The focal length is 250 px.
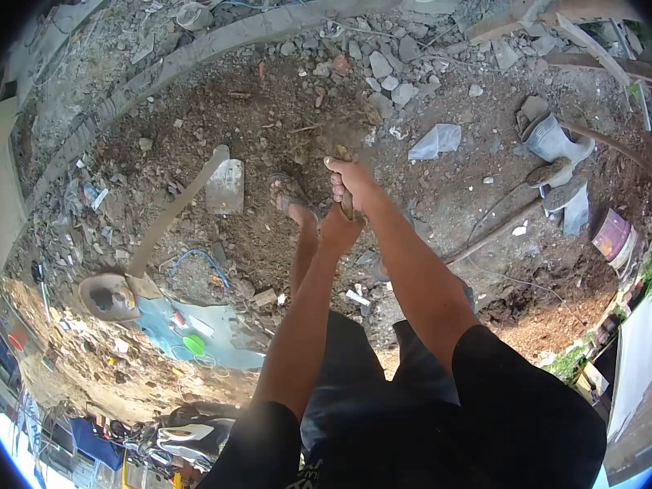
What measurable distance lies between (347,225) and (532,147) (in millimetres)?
923

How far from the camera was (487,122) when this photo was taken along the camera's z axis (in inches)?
29.85

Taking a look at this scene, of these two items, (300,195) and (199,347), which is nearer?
(300,195)

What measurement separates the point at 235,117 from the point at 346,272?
0.79 m

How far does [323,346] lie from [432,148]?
80.1 cm

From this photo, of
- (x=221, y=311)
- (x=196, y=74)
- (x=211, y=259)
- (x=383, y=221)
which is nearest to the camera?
(x=383, y=221)

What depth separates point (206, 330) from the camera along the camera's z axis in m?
1.28

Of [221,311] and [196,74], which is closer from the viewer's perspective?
[196,74]

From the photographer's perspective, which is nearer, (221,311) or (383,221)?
(383,221)

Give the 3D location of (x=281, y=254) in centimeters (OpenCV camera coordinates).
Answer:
(-19.1, 4.0, 105.2)

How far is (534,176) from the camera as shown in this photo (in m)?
0.78

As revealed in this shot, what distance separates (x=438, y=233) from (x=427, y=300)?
0.76m

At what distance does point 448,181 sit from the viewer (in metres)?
0.89

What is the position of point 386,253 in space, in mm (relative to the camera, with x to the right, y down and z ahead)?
(101, 16, 414)

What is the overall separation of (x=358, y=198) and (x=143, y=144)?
97.0 centimetres

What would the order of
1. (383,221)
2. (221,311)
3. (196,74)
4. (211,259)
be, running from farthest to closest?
(221,311), (211,259), (196,74), (383,221)

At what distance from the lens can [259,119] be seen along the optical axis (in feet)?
2.63

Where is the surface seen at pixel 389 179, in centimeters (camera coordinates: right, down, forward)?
(23.9, -24.8, 90.7)

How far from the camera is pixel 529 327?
1280 millimetres

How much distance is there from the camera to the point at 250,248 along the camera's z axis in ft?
3.38

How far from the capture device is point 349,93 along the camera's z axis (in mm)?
765

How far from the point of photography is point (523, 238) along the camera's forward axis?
970 millimetres

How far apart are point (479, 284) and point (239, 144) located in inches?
51.87
